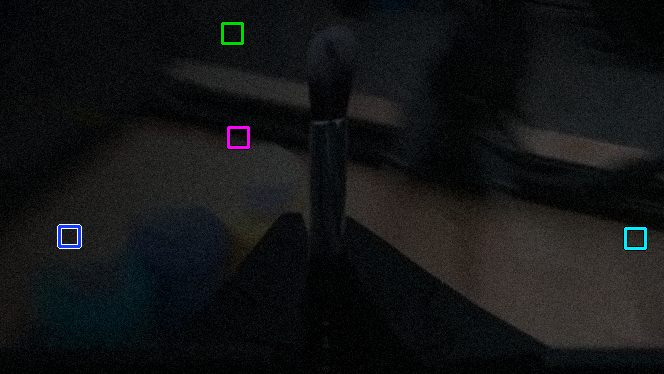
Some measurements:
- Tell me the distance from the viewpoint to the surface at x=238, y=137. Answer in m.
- 0.638 meters.
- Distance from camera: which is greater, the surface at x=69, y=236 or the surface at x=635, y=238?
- The surface at x=635, y=238.
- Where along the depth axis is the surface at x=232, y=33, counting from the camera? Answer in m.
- 3.162 meters.
